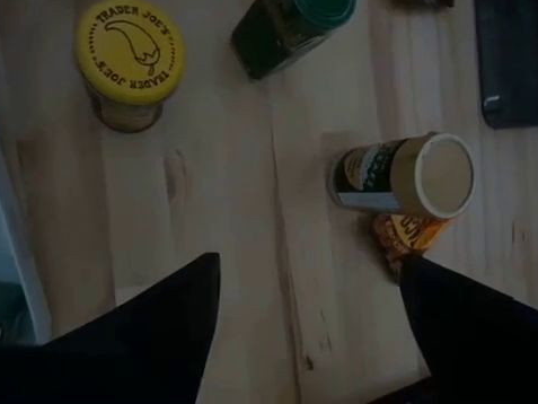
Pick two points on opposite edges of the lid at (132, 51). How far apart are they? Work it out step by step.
Physical size ~ 4.6 cm
Opposite edges: (76, 51), (183, 51)
Apparent size = 183 - 76 = 107 px
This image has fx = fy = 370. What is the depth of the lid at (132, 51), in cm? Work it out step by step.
Depth = focal length * physical size / apparent size = 370 * 4.6 / 107 = 15.9 cm
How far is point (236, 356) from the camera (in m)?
0.305
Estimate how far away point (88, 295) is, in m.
0.260
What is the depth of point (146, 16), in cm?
16.9
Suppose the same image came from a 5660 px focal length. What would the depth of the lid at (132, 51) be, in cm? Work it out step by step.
Depth = focal length * physical size / apparent size = 5660 * 4.6 / 107 = 243.3 cm
